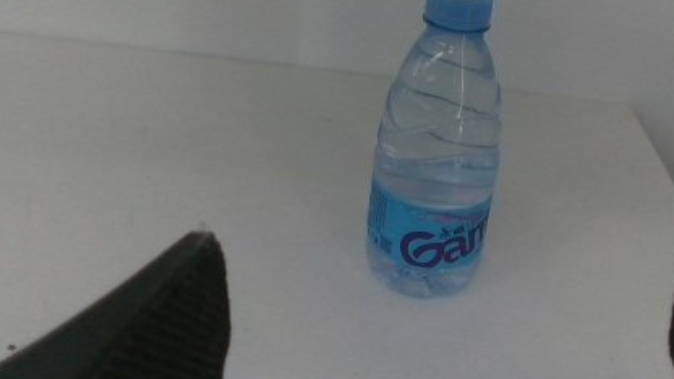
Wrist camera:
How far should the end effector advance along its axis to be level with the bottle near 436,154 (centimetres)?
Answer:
22.3 cm.
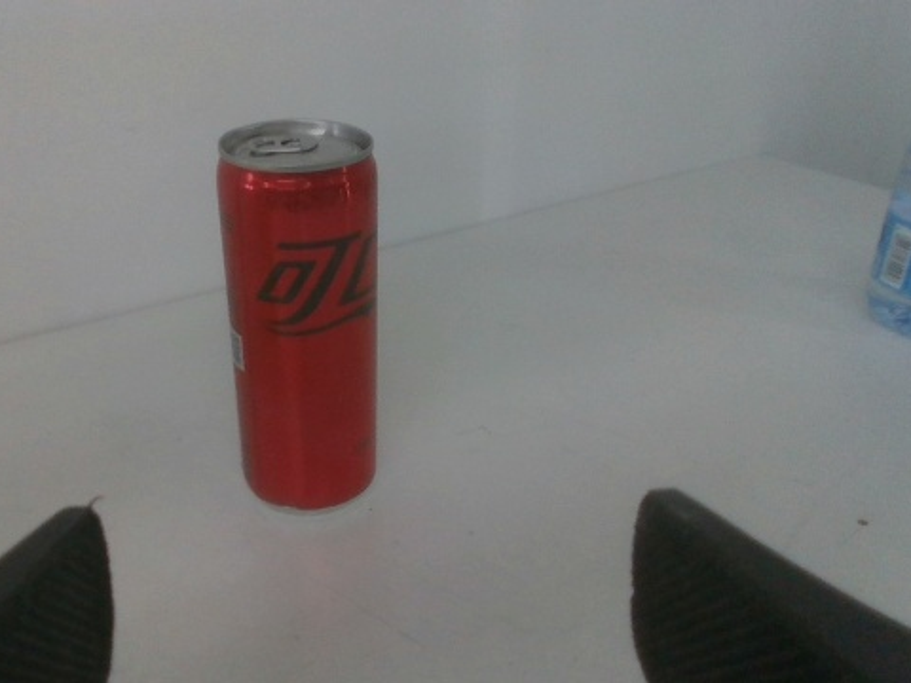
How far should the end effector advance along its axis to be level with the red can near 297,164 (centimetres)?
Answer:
17.3 cm.
